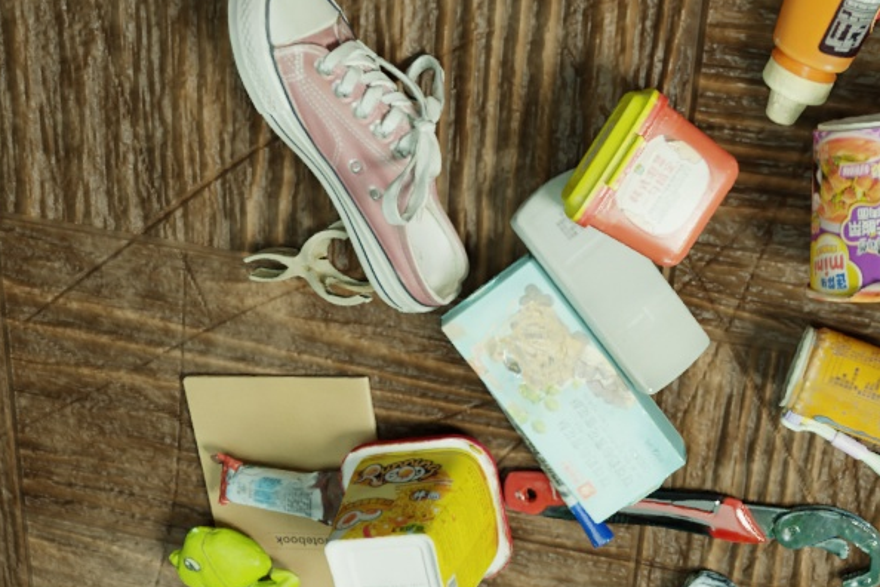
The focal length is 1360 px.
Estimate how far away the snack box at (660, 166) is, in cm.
81.8
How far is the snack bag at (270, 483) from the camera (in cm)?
100.2
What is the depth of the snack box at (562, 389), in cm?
89.9
